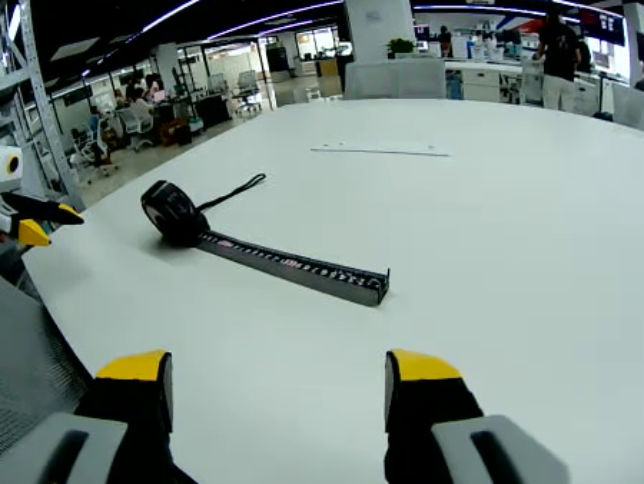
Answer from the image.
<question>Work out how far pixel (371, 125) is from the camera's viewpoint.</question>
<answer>0.762 m</answer>
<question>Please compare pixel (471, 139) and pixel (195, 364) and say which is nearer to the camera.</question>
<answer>pixel (195, 364)</answer>
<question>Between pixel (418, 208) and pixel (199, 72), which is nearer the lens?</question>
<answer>pixel (418, 208)</answer>
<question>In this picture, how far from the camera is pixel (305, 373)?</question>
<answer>0.216 m</answer>
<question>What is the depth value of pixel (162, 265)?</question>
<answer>0.353 m</answer>
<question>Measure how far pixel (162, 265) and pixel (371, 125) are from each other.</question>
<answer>0.634 m</answer>
